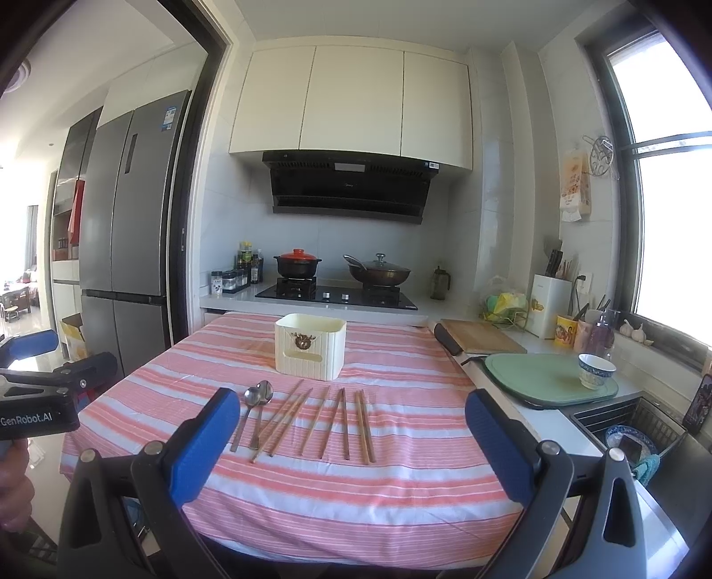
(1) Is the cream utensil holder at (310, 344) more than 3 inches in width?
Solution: Yes
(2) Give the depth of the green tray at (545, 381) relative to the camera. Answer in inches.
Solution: 20.0 inches
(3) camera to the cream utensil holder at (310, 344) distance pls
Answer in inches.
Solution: 24.5 inches
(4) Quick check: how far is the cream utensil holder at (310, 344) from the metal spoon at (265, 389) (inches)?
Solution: 5.8 inches
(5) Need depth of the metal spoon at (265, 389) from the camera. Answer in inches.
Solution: 21.1 inches
